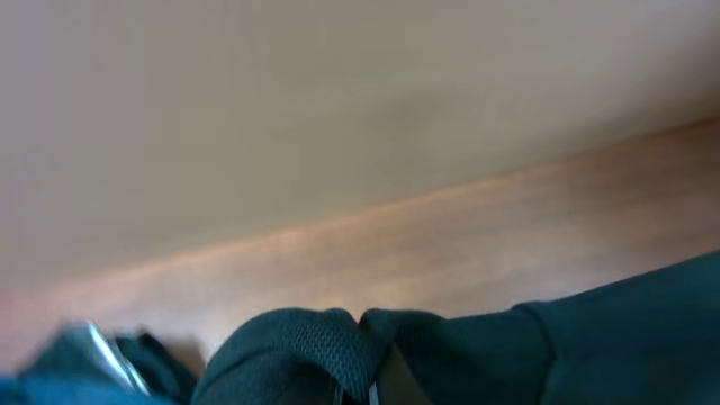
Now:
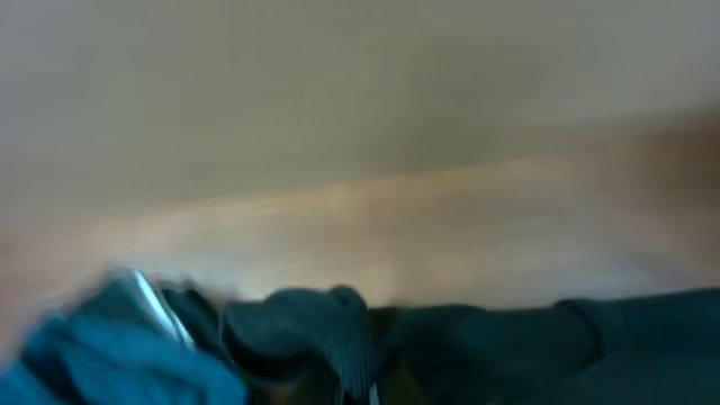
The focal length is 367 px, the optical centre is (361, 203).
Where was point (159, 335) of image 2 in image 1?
[111, 383]
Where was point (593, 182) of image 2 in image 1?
[530, 200]
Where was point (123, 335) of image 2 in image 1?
[74, 387]
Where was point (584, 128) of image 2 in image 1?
[510, 151]
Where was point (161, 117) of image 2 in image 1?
[108, 174]
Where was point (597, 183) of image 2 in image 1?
[534, 200]
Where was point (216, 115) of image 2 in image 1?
[160, 168]
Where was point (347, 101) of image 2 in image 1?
[279, 146]
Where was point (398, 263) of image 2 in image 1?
[352, 293]
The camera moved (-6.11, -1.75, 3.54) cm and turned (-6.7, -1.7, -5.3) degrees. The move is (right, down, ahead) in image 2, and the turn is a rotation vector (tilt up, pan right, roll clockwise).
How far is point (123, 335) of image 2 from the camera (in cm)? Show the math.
In image 1: (74, 387)
Lens distortion: small
With the camera's turn undone = (74, 387) rotated by (6.7, 1.7, 5.3) degrees = (91, 308)
Parallax in x = 91 − 123 = -32 px
Pixels from centre = 91 − 361 = -270 px
Depth = (focal length × move right − pixels from centre × move ahead) / parallax = (367 × (-6.11) − (-270) × 3.54) / (-32) = (-2242.37 − (-955.8)) / (-32) = -1286.57 / (-32) = 40.2 cm
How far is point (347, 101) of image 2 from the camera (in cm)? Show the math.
In image 1: (279, 146)
Lens distortion: small
With the camera's turn undone = (279, 146) rotated by (6.7, 1.7, 5.3) degrees = (296, 94)
Parallax in x = 296 − 347 = -51 px
Pixels from centre = 296 − 361 = -65 px
Depth = (focal length × move right − pixels from centre × move ahead) / parallax = (367 × (-6.11) − (-65) × 3.54) / (-51) = (-2242.37 − (-230.1)) / (-51) = -2012.27 / (-51) = 39.5 cm
